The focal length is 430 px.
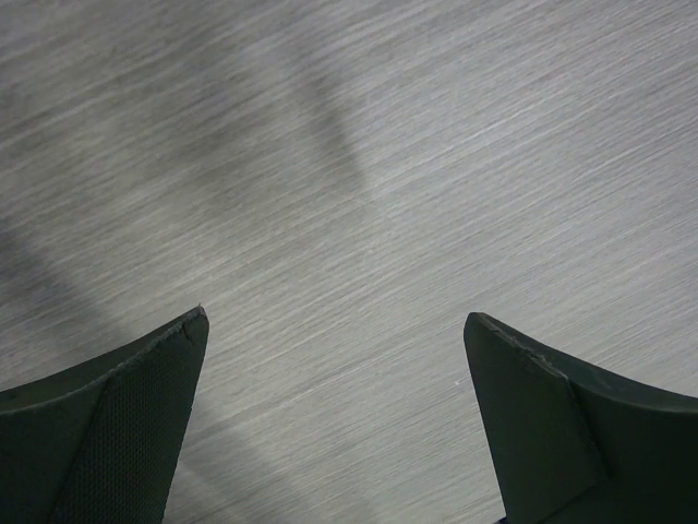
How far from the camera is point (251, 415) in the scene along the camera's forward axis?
0.272 metres

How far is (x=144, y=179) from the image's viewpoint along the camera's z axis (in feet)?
0.663

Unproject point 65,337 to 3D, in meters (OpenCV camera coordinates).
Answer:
(-0.152, 0.039, 0.226)

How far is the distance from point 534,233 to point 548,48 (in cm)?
10.1

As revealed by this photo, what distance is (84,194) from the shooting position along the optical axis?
20.0cm

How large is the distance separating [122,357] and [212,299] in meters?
0.138

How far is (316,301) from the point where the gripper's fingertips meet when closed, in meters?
0.100

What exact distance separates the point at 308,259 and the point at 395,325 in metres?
0.072

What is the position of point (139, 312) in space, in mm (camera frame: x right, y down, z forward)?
(-113, 26, 229)

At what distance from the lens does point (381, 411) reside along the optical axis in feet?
0.962

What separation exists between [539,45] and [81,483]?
9.72 inches

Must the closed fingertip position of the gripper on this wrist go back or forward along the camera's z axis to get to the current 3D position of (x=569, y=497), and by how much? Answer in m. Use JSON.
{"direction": "back", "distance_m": 0.066}

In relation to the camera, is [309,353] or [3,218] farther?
[309,353]

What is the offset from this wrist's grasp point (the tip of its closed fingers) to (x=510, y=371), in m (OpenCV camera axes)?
(0.045, 0.010, -0.038)

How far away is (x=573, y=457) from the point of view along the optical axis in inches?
3.24

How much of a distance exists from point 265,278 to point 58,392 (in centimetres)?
15.9

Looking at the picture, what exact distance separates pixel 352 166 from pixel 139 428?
0.158 m

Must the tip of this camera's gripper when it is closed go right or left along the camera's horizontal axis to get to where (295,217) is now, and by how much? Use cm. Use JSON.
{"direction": "left", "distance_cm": 2.5}

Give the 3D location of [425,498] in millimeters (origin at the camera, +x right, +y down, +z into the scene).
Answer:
(61, 189, 343)

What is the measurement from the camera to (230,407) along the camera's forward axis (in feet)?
0.875

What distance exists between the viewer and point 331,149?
21.3cm

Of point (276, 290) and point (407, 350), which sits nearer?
point (276, 290)

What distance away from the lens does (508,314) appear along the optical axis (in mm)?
280

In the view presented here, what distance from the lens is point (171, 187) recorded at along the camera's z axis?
0.206 m

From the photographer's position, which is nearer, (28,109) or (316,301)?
(28,109)
